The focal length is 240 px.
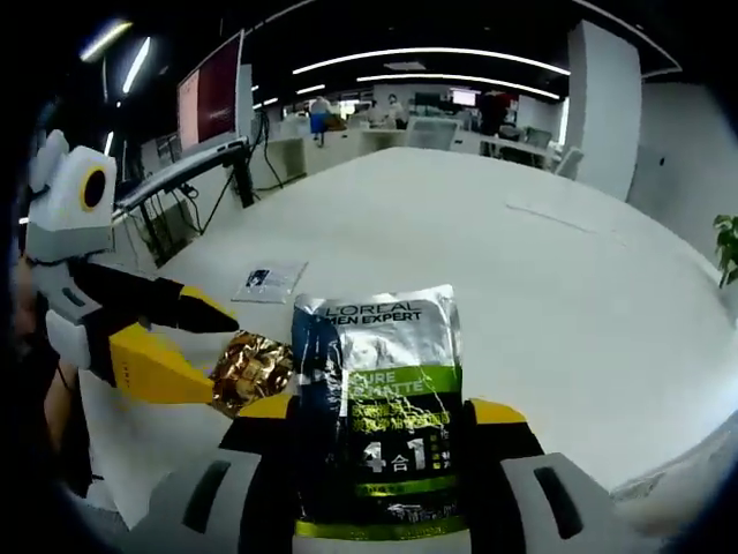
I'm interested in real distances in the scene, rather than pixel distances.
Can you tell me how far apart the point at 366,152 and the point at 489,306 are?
2.45 m

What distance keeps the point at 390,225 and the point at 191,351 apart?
0.25 metres

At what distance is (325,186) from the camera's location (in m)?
0.45

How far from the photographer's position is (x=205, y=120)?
0.33 metres

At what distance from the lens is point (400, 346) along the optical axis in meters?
0.13

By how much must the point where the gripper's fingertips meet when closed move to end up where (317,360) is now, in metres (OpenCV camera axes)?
(-0.049, -0.014, 0.004)

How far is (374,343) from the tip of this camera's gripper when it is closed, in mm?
31

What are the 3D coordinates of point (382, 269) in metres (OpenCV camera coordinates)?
(-0.001, -0.017, 0.219)

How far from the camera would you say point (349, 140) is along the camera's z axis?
2124 mm

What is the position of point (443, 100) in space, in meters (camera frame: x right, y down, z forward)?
(1.093, -3.443, 3.398)

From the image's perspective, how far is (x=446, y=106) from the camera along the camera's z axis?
344.0 cm

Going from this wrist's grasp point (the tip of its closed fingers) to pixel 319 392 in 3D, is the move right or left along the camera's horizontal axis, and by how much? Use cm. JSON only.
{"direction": "left", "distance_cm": 4.4}

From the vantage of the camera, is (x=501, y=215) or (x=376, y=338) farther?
(x=501, y=215)

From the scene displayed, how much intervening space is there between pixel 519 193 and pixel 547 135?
3.33m

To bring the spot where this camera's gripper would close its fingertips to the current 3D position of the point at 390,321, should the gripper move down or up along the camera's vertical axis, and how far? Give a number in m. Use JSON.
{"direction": "up", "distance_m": 0.036}

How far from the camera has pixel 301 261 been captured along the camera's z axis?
23.6 centimetres

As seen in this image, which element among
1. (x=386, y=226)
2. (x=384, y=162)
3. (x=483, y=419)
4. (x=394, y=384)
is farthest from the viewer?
(x=384, y=162)

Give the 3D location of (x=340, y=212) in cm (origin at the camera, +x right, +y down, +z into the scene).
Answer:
(-6.0, -10.7, 32.9)

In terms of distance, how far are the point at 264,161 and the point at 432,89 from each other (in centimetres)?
321.4

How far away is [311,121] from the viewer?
2.23 meters

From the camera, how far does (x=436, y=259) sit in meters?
0.23

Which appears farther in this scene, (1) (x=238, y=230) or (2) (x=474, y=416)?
(1) (x=238, y=230)

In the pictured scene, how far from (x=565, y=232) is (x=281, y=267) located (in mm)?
383

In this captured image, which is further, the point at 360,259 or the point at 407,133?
the point at 407,133

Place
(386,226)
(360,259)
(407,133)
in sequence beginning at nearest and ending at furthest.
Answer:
(360,259) < (386,226) < (407,133)

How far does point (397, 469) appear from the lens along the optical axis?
0.281 ft

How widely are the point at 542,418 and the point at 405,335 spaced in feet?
0.32
